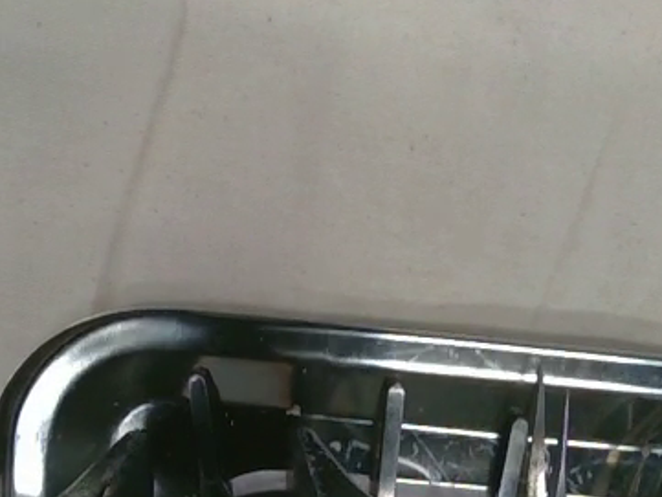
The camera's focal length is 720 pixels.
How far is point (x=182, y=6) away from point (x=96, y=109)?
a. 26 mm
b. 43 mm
a
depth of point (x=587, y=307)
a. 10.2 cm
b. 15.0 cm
b
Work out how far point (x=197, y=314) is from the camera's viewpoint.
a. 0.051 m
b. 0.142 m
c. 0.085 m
b
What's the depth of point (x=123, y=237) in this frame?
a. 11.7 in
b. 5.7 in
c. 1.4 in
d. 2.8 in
b
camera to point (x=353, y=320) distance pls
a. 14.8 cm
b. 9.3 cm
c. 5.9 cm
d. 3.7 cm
a
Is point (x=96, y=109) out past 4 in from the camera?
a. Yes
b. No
a
